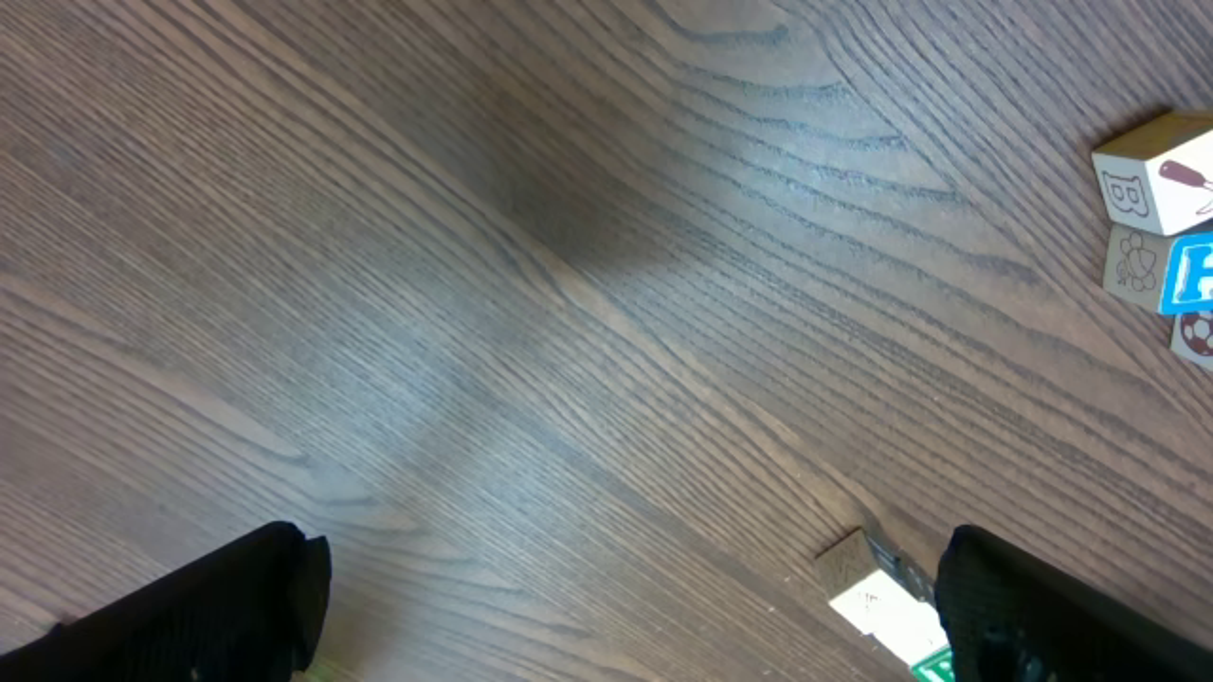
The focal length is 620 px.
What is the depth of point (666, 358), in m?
0.28
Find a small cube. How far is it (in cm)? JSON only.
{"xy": [1157, 161], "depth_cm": 20.6}
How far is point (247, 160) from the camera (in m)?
0.25
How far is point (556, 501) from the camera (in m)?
0.31
